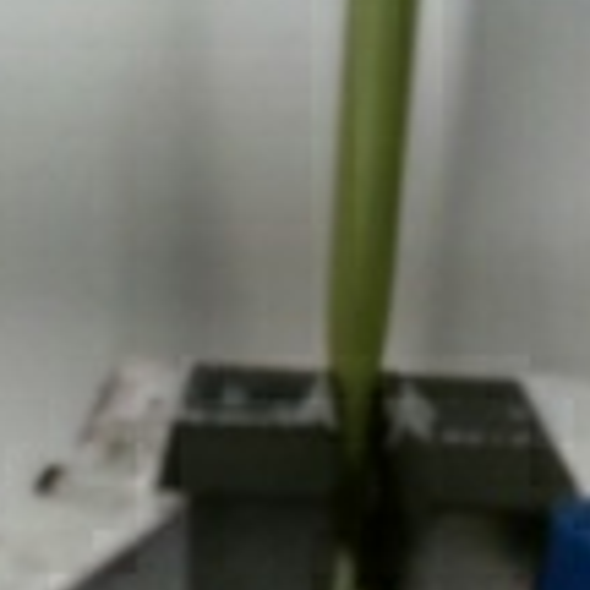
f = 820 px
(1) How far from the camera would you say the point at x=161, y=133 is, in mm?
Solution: 284 millimetres.
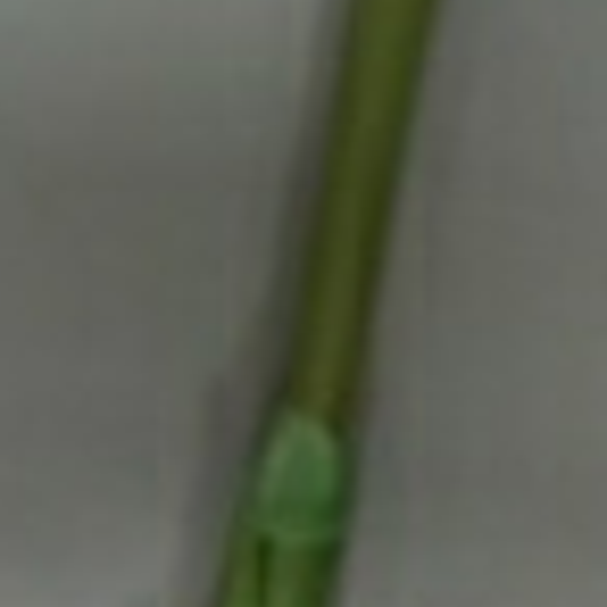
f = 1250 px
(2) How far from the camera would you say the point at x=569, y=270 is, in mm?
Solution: 99 millimetres.
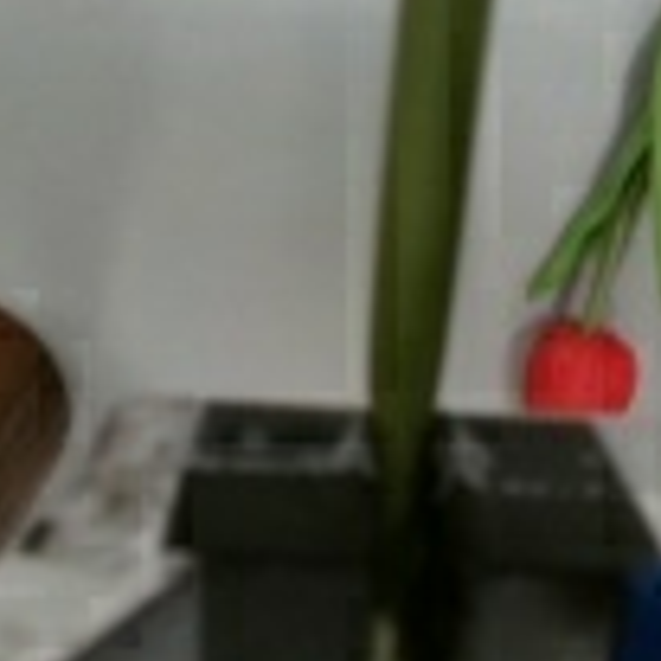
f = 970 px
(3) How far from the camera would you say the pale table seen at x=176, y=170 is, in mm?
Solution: 306 millimetres.
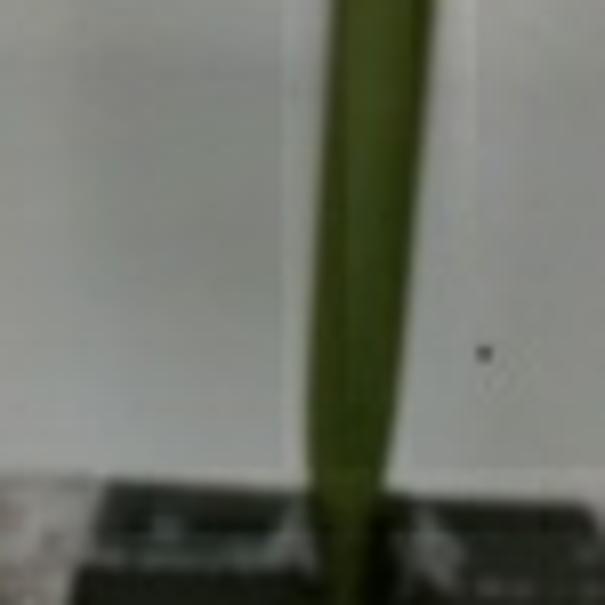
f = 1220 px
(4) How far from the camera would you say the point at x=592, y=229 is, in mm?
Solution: 268 millimetres.
